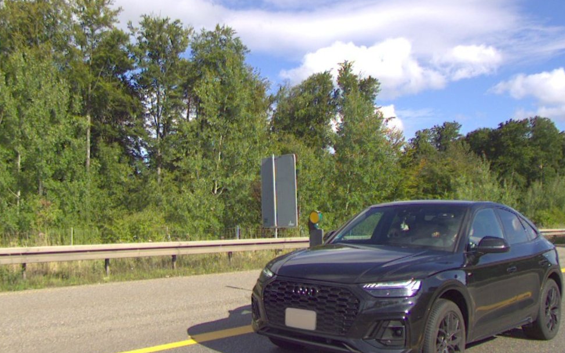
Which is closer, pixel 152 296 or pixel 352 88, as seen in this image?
pixel 152 296

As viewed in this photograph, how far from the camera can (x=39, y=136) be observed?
26667 mm

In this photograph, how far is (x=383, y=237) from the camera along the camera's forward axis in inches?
306

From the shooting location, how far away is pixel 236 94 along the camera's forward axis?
3108 cm

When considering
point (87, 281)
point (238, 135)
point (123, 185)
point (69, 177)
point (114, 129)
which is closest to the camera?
point (87, 281)

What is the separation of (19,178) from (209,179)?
29.3ft

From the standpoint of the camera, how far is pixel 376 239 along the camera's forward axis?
7.75 meters

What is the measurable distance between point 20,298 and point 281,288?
5.29 meters

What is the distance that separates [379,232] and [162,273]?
21.1 feet

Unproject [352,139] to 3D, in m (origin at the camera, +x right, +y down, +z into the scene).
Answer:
(4.52, -2.36, 40.64)

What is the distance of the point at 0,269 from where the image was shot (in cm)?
994

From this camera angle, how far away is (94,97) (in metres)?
62.9

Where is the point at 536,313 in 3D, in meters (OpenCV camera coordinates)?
(2.81, 1.51, 7.14)

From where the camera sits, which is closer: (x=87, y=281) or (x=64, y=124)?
(x=87, y=281)

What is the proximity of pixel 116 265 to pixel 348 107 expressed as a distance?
30.0 meters

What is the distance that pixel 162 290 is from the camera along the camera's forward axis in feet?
33.3

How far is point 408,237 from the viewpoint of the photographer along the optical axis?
7.42m

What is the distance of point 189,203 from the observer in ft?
99.6

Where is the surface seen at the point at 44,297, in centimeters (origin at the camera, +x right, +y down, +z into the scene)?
(-391, 193, 894)

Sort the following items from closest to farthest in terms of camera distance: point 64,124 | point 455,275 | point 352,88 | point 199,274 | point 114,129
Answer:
1. point 455,275
2. point 199,274
3. point 64,124
4. point 352,88
5. point 114,129

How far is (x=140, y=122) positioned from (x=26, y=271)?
188 feet

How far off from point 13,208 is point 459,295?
20605 millimetres

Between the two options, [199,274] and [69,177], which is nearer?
[199,274]
